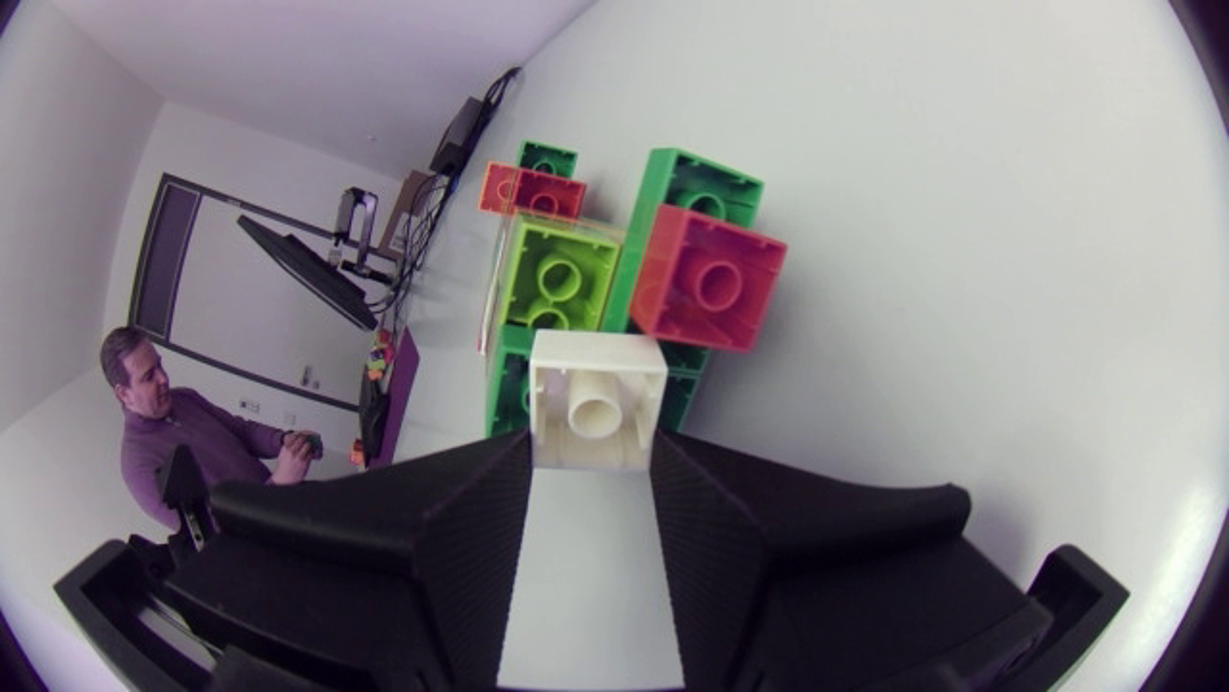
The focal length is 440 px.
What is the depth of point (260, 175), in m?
1.93
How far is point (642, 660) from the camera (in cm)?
13.1
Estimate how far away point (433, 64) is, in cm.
82.0
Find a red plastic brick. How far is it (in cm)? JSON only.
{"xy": [711, 268], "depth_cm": 9.6}
